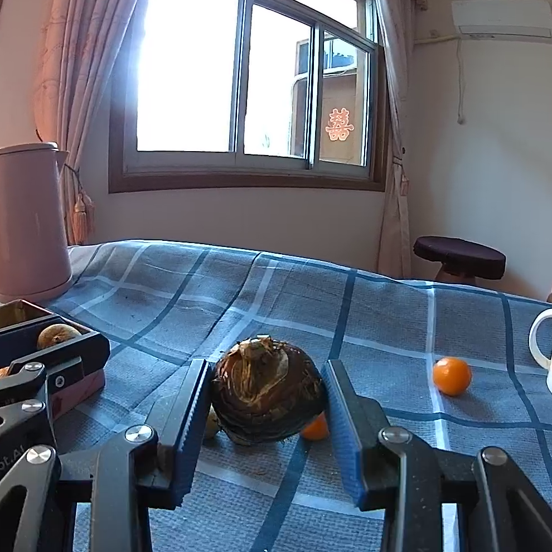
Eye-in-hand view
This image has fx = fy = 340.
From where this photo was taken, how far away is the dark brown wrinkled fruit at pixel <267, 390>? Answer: 10.2 cm
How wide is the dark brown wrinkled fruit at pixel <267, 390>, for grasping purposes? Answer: 3.6 cm
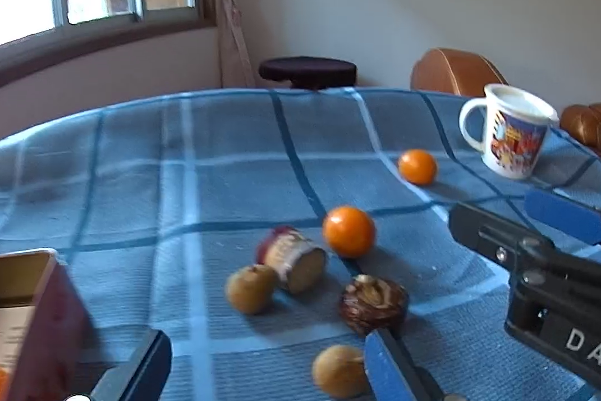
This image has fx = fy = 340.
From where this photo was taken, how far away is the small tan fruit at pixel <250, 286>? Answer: 18.5 cm
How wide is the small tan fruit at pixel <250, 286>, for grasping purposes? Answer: 2.5 cm
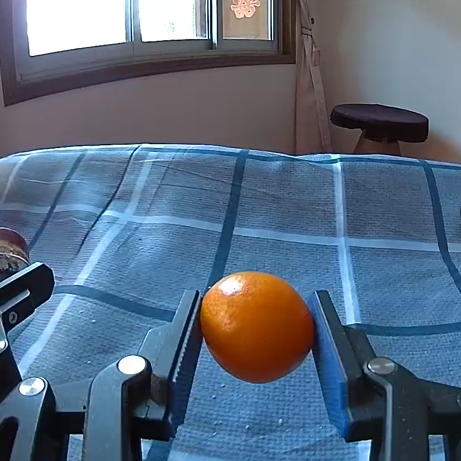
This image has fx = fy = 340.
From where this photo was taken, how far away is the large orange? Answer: 9.5 cm
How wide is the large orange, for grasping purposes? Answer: 3.3 cm
